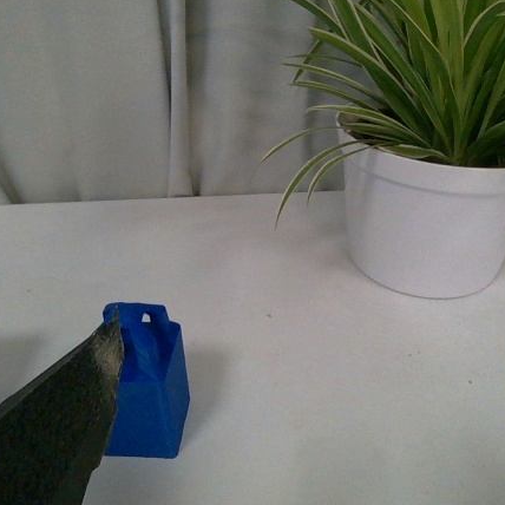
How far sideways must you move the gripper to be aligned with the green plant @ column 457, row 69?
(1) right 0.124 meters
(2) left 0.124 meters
(1) right 0.124 meters
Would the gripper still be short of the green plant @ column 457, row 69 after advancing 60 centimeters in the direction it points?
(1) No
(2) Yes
(1) No
